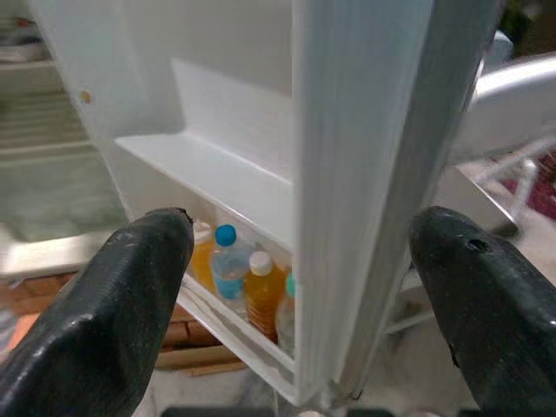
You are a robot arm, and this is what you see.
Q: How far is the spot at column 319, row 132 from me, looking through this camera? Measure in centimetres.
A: about 22 centimetres
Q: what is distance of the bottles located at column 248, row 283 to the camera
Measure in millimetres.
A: about 506 millimetres
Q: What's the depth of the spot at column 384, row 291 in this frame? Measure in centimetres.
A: about 37 centimetres
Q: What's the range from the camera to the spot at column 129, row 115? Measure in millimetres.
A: about 475 millimetres
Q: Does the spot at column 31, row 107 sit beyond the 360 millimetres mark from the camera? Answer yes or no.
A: yes
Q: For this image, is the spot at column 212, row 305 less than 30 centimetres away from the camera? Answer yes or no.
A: no
